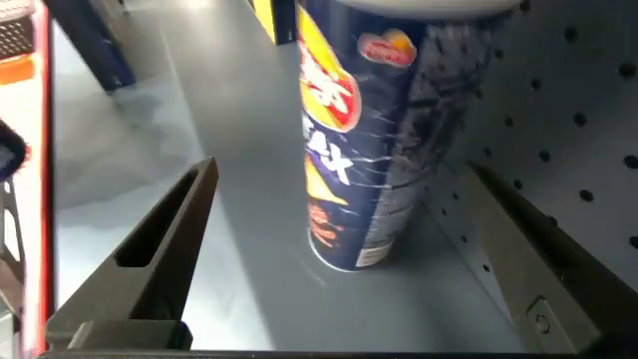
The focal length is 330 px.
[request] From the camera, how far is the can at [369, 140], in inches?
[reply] Approx. 5.0 inches
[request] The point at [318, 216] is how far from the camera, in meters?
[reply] Approx. 0.204 meters
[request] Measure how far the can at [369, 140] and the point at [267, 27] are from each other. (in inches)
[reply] Approx. 13.5 inches
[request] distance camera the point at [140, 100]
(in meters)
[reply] Approx. 0.362 meters
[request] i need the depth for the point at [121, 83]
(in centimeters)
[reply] Approx. 36.3 centimeters
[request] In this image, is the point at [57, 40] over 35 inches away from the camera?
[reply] No
